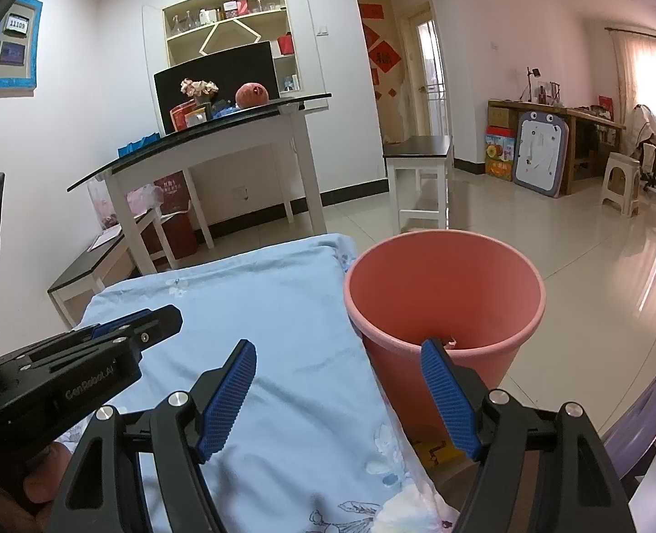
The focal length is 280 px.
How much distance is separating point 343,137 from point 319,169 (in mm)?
303

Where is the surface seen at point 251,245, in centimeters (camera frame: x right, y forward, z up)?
(-49.7, 176.4, 13.8)

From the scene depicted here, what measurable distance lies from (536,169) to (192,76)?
259.0 cm

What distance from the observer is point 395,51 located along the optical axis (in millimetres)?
2651

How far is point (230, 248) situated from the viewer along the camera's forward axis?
1.779 meters

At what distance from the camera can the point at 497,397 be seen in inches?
2.67

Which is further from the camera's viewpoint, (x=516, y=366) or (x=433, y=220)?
(x=433, y=220)

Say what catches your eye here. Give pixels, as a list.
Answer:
- purple chair (648, 412)

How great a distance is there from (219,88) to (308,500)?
1.788 metres

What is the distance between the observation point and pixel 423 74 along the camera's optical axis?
106.17 inches

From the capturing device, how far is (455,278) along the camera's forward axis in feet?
1.218

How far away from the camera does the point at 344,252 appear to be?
437 millimetres

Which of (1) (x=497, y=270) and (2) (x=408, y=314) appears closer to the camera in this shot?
(1) (x=497, y=270)

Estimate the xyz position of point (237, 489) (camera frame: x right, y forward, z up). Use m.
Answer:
(-0.067, 0.145, -0.158)

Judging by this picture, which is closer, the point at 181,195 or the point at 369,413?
the point at 369,413

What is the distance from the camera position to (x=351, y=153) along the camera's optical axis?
2.013 meters

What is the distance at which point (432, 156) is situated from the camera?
1.190 metres

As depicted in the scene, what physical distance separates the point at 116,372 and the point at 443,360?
12.4cm
